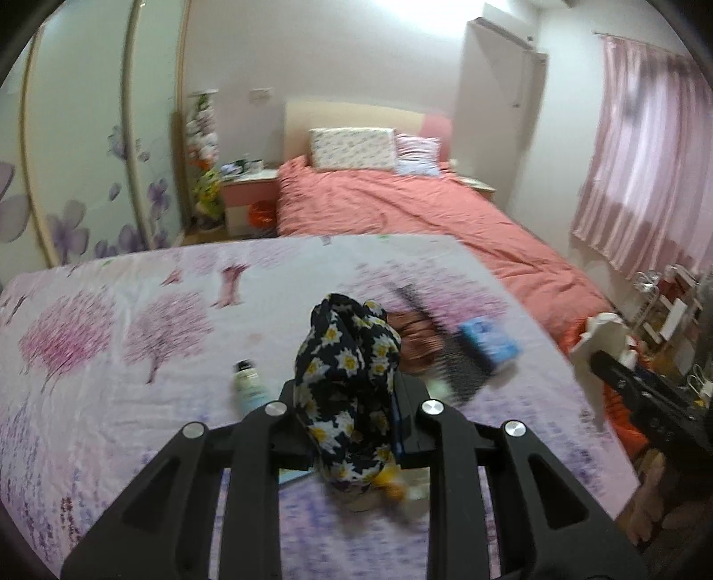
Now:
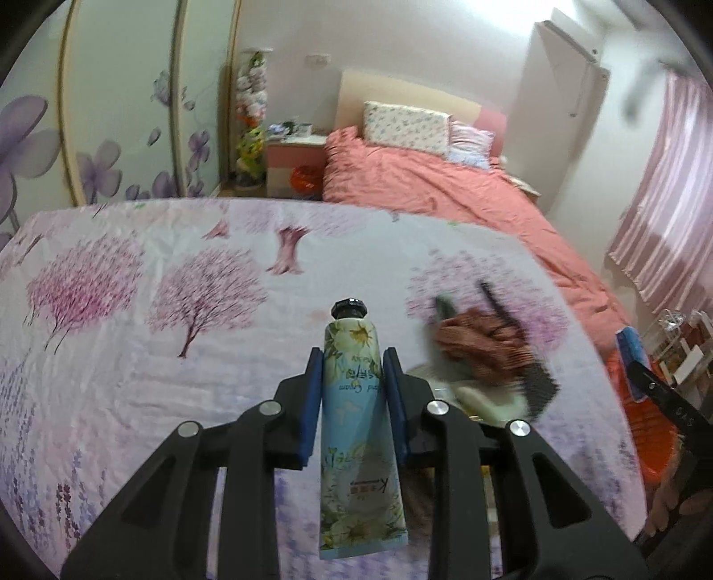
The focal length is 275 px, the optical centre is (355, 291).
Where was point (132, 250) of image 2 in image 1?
[105, 302]
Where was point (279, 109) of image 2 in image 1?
[230, 149]
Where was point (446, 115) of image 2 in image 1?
[390, 129]
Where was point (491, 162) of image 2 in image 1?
[441, 167]
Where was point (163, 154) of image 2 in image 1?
[125, 207]
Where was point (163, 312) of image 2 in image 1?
[133, 350]
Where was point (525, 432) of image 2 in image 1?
on the gripper
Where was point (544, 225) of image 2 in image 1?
[499, 218]
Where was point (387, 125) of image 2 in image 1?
[334, 149]
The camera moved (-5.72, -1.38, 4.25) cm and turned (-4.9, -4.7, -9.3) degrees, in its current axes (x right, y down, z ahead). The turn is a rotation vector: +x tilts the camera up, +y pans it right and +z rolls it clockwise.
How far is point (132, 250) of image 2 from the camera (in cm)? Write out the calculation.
Match in image 1: (105, 302)
Lens distortion: too large to triangulate
Depth by eye ≈ 27.1 cm
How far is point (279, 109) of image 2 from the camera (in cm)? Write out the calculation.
Match in image 1: (230, 149)
Lens distortion: too large to triangulate
Depth by eye ≈ 175.2 cm
